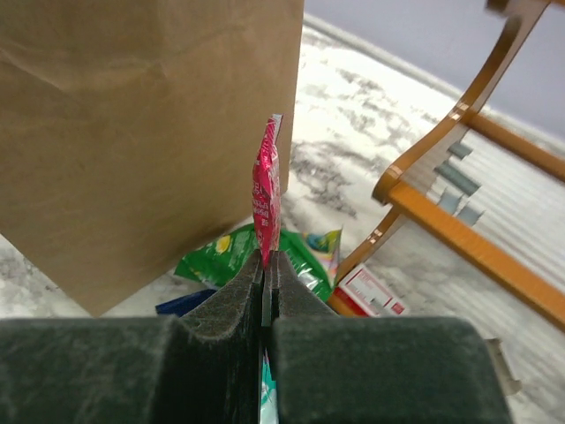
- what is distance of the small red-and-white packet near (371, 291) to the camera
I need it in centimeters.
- Roughly 35.2 cm from the viewpoint.
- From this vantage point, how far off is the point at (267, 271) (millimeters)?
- Somewhere near 118 mm.
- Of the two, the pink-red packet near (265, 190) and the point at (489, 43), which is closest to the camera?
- The closer one is the pink-red packet near (265, 190).
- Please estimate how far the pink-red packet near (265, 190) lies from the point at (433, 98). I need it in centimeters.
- 56.5 cm
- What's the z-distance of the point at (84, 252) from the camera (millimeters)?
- About 263 mm.
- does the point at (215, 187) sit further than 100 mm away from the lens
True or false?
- True.
